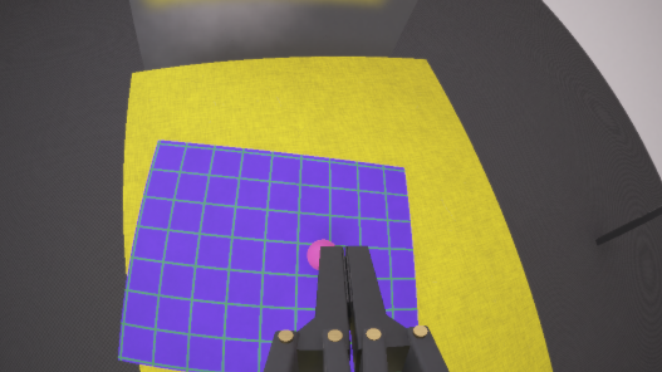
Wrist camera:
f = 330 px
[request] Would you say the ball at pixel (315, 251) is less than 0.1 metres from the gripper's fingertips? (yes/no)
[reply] No.
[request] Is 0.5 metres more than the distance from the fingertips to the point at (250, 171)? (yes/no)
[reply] Yes.
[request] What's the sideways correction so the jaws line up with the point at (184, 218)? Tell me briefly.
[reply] Should be 0.192 metres left.
